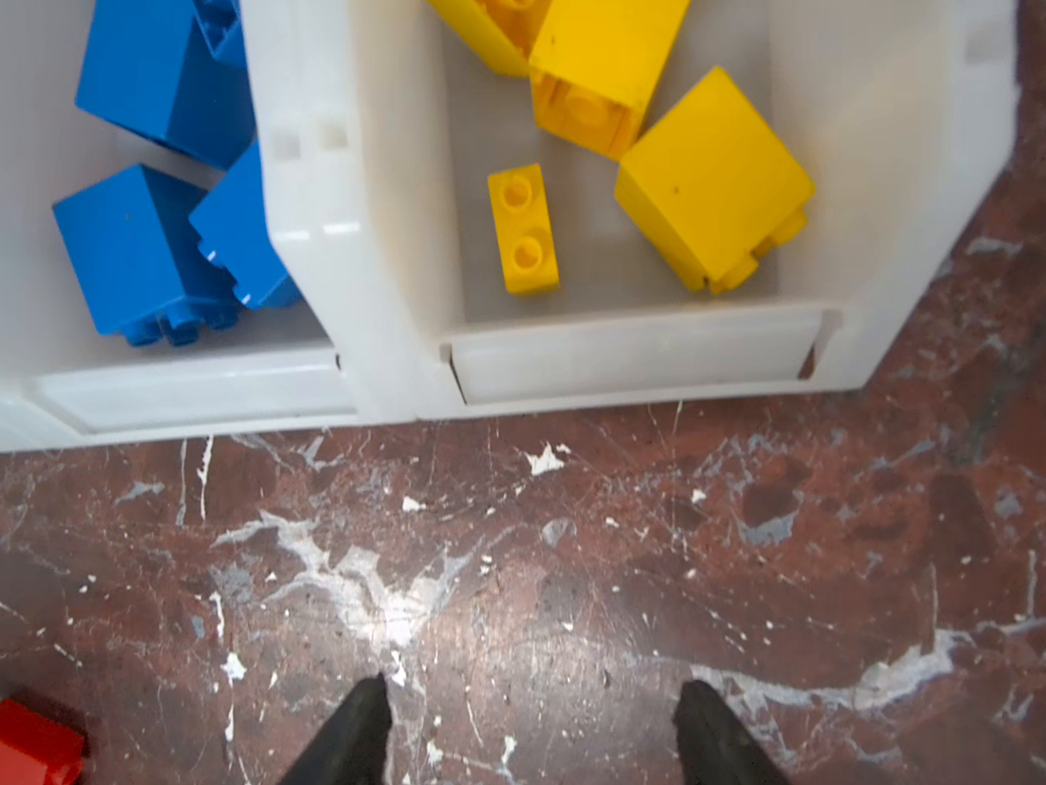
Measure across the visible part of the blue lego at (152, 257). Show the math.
Actual span ≈ 3.6 cm
Endpoints: (80, 284), (197, 241)
Apparent span = sqrt((197 - 80)^2 + (284 - 241)^2) = 125 px
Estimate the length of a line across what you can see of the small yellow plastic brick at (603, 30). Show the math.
Actual span ≈ 3.2 cm
Endpoints: (548, 9), (668, 56)
Apparent span = sqrt((668 - 548)^2 + (56 - 9)^2) = 129 px
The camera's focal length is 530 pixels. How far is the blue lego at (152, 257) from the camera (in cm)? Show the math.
Distance from the camera = focal length * actual span / apparent span = 530 * 3.6 / 125 = 15.3 cm
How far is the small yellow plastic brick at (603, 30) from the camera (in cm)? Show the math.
Distance from the camera = focal length * actual span / apparent span = 530 * 3.2 / 129 = 13.1 cm
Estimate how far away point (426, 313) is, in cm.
12.6
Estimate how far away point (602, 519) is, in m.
0.18
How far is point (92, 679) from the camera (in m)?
0.21
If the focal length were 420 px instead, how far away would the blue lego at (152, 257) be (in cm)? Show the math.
Distance from the camera = focal length * actual span / apparent span = 420 * 3.6 / 125 = 12.1 cm
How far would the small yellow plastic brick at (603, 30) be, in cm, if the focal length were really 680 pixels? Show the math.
Distance from the camera = focal length * actual span / apparent span = 680 * 3.2 / 129 = 16.9 cm
